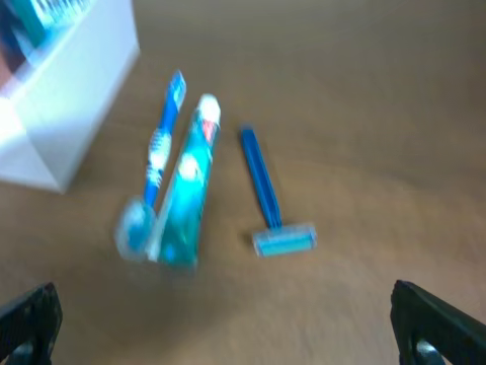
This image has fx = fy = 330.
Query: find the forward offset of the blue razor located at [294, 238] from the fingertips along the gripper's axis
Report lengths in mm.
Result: Approx. 116mm.
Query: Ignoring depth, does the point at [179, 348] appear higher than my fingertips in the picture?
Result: No.
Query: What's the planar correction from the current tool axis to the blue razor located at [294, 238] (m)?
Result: It's 0.051m to the right and 0.057m down in the gripper's frame.
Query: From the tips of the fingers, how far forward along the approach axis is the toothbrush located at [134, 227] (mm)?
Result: Close to 113mm.
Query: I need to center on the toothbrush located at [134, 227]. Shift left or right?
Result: Left!
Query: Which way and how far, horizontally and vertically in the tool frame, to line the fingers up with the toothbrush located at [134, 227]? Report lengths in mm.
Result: The sideways and vertical offset from the gripper's axis to the toothbrush located at [134, 227] is 56mm to the left and 47mm down.
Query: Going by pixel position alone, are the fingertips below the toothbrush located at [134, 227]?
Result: Yes.
